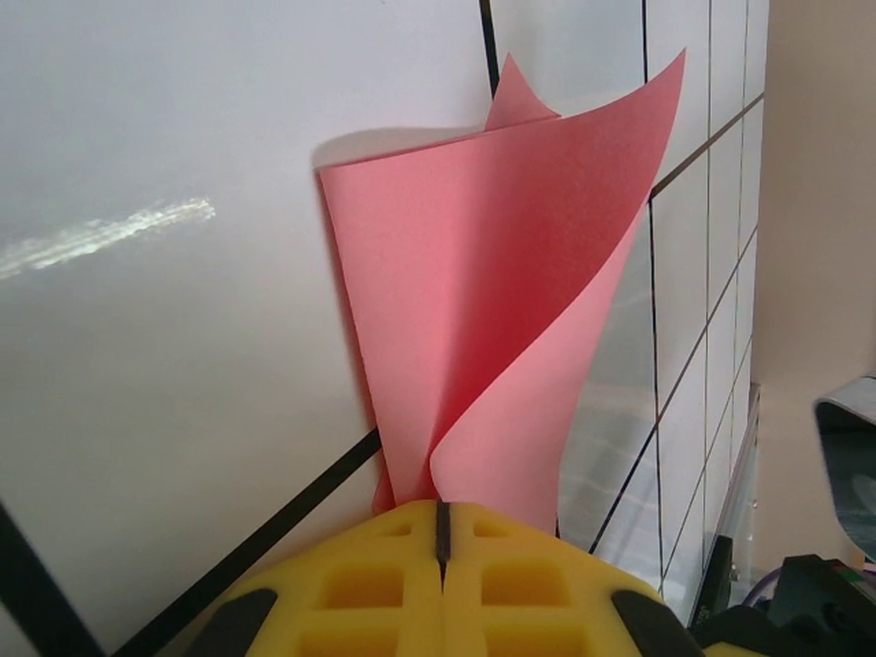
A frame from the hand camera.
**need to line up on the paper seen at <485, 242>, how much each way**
0.7 centimetres right, 4.3 centimetres up

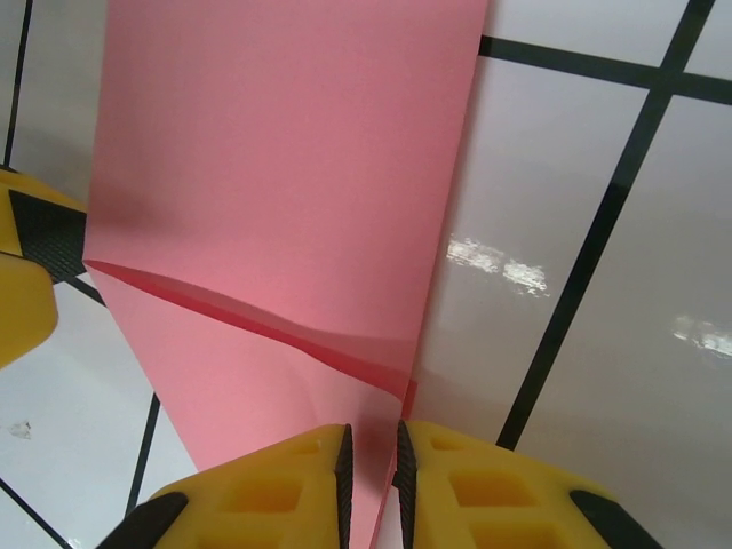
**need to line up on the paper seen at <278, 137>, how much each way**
2.5 centimetres left, 5.3 centimetres up

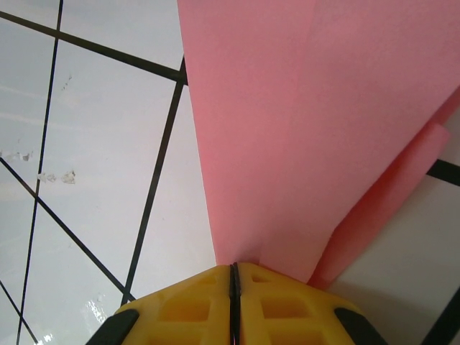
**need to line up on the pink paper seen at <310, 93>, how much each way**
1.9 centimetres right, 5.9 centimetres up

